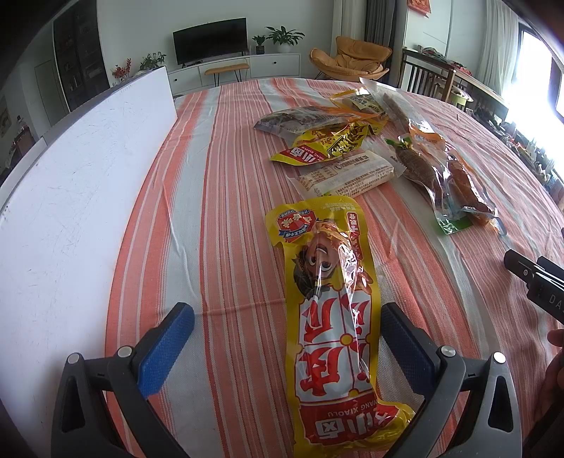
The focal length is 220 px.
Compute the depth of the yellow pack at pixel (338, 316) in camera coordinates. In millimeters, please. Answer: 89
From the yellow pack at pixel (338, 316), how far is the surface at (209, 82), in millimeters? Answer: 2827
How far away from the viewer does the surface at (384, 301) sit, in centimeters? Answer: 11.5
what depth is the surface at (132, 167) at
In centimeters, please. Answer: 16.1
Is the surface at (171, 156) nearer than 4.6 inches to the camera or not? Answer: No
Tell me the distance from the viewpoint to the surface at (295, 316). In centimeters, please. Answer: 10.0
